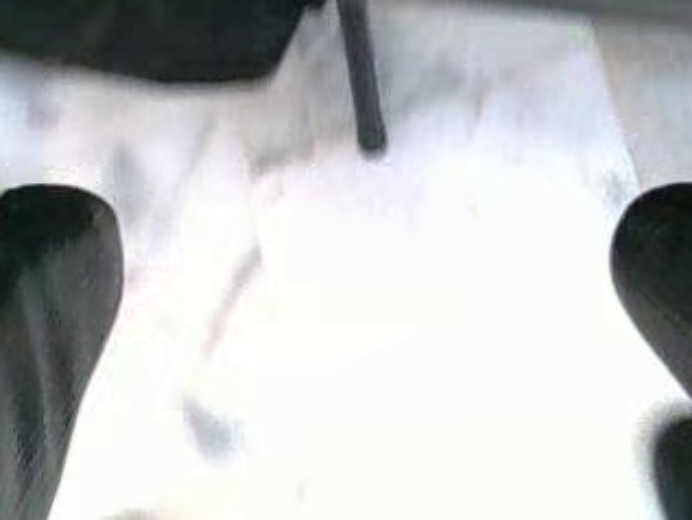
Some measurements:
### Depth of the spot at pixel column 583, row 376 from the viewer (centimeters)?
roughly 67.3 centimeters

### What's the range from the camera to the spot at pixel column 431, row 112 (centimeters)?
roughly 71.8 centimeters

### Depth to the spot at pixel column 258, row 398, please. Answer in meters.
roughly 0.744 meters

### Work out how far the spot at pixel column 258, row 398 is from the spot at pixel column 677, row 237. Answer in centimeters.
roughly 67.3 centimeters

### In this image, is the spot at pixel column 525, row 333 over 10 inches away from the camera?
yep

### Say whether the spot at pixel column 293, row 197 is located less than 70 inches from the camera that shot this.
yep

